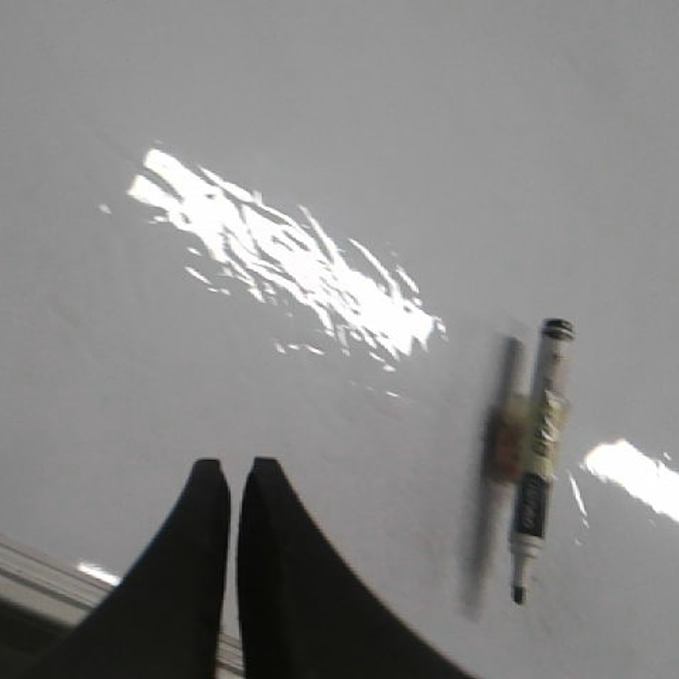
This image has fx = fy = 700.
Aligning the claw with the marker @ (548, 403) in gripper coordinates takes 15 cm to the right and 8 cm down.
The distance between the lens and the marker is 33 cm.
